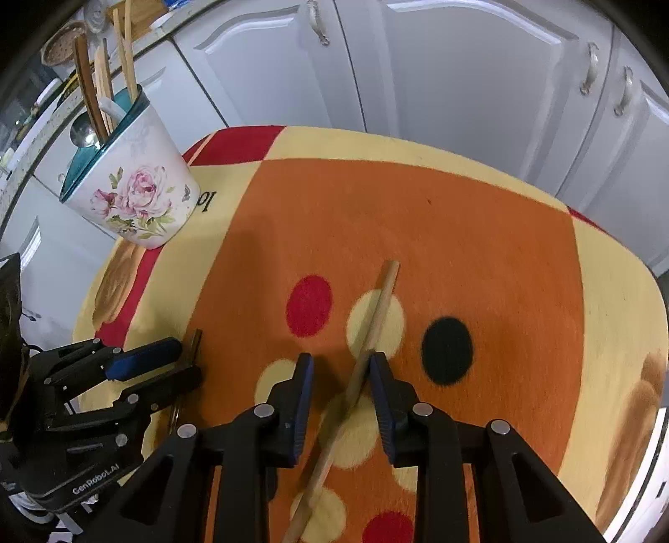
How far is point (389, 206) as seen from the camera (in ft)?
0.519

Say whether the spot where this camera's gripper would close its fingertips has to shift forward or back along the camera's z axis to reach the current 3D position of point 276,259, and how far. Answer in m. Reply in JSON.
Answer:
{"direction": "forward", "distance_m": 0.035}

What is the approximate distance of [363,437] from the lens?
114 mm

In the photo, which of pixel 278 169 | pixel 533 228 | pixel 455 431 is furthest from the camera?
pixel 278 169

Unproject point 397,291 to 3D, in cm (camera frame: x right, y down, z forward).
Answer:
(3.3, -0.3, 13.7)

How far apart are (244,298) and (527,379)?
17.4 centimetres

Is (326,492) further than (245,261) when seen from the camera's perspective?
No

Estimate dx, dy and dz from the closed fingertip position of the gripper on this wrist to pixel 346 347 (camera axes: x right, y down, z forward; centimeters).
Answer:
(0.4, -1.0, 0.4)

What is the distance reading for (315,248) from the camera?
159 millimetres

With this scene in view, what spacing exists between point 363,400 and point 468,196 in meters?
0.143

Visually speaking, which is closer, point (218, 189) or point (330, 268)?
point (330, 268)

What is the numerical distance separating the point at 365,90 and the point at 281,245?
1.440ft

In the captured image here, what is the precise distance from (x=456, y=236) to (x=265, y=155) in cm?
18.9

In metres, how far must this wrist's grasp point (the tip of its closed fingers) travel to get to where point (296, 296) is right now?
0.049

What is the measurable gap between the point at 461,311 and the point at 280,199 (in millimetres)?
150

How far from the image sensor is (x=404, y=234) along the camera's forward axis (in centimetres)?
14.8

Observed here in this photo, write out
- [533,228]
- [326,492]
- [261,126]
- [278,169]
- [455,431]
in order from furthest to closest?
[261,126]
[278,169]
[533,228]
[326,492]
[455,431]

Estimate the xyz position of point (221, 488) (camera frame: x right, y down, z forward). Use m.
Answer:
(-0.028, 0.046, 0.044)

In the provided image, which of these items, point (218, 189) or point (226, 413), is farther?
point (218, 189)

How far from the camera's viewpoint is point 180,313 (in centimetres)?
16.9

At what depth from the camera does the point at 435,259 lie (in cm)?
13.8

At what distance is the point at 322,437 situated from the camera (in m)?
0.118

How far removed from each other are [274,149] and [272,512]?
0.943 feet

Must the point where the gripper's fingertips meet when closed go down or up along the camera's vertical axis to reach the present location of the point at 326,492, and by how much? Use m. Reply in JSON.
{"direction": "down", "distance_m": 0.065}

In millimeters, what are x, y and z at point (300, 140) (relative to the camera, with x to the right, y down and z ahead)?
(-34, -147, 210)

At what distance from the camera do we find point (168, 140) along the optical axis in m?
0.160

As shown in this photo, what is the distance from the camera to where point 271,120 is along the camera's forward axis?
0.557 meters
